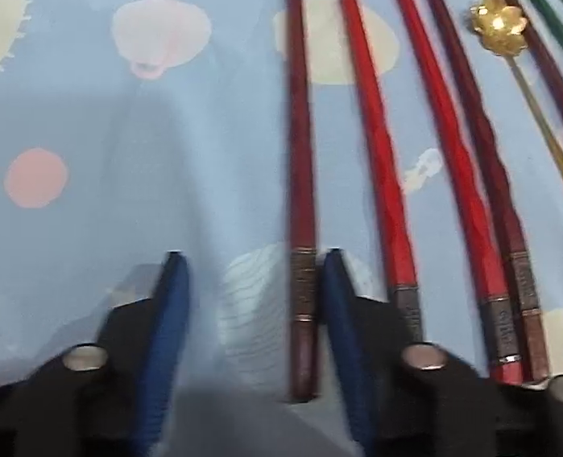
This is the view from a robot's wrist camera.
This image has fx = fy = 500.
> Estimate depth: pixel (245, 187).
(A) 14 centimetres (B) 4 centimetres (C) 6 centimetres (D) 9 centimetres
A
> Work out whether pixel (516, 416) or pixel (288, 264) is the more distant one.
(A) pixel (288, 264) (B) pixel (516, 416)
A
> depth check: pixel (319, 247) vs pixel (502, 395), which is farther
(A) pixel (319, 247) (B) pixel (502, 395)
A
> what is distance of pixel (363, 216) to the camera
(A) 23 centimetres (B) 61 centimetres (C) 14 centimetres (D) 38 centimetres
C
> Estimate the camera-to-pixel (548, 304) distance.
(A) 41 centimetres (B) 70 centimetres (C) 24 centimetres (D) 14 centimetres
D
